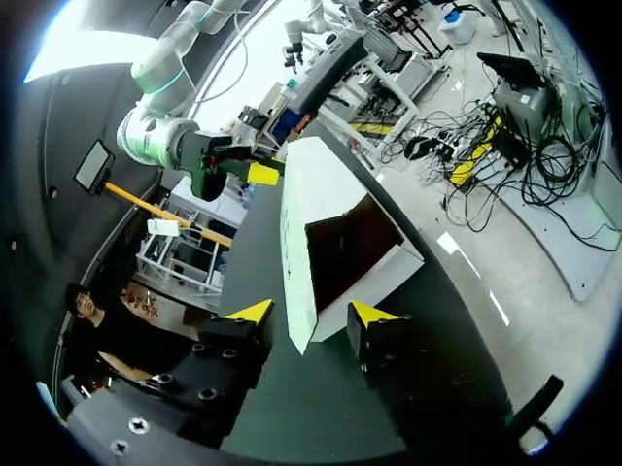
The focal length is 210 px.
Quick one: the point at (x=417, y=128) or the point at (x=187, y=193), which is farther out from the camera? point at (x=187, y=193)
Quick one: the point at (x=344, y=356) or the point at (x=479, y=282), which is farther out from the camera? point at (x=479, y=282)
Quick one: the point at (x=458, y=151) or the point at (x=273, y=371), which is farther out from the camera? point at (x=458, y=151)
Depth to the point at (x=190, y=284), please. In cm, please. Leave out the unit. 296.1
